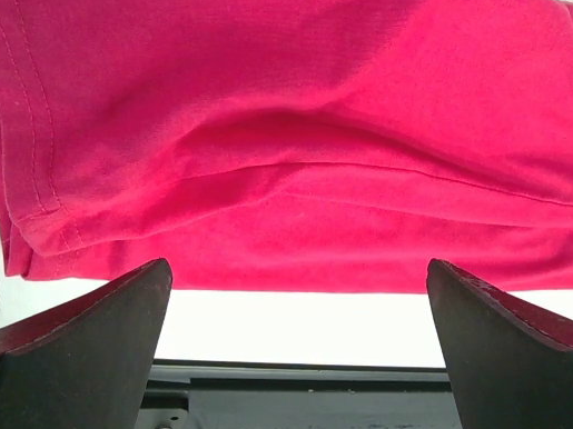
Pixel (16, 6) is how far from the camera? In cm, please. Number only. 14.4
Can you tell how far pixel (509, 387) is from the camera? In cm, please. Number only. 8.8
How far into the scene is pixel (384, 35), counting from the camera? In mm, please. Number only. 165
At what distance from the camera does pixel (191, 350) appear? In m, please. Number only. 0.308
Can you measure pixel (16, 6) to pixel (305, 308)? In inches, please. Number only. 8.9
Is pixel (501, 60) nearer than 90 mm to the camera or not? No.
